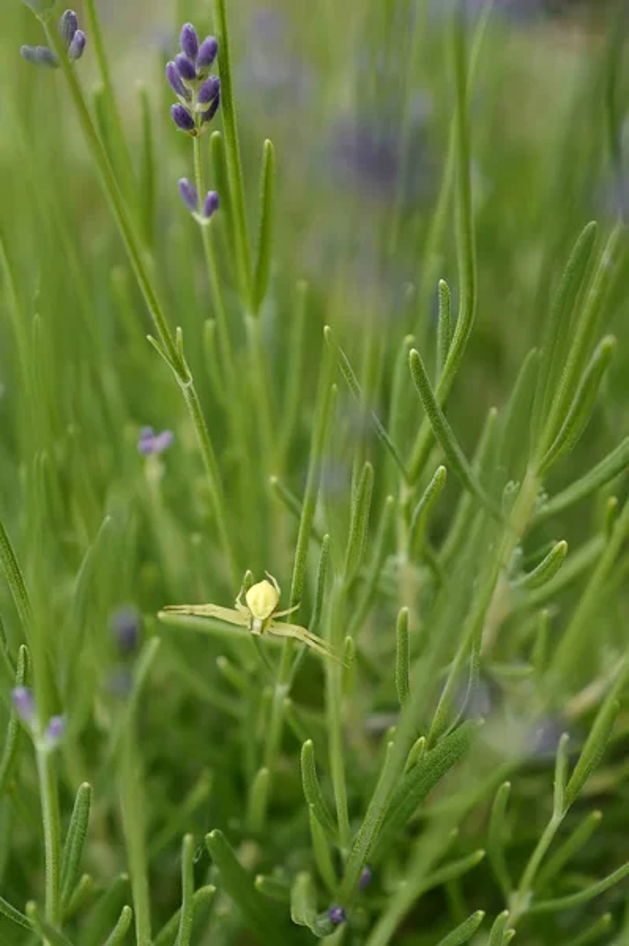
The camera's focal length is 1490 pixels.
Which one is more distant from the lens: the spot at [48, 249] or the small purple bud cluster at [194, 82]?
The spot at [48, 249]
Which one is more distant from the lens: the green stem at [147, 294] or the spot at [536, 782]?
The spot at [536, 782]
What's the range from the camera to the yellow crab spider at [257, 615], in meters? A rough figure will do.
Approx. 0.19 meters
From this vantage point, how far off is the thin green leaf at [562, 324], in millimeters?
Approx. 190 millimeters
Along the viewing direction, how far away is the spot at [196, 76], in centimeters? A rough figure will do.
Approx. 18 centimeters
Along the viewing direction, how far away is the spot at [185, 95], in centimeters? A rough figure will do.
Approx. 18 centimeters
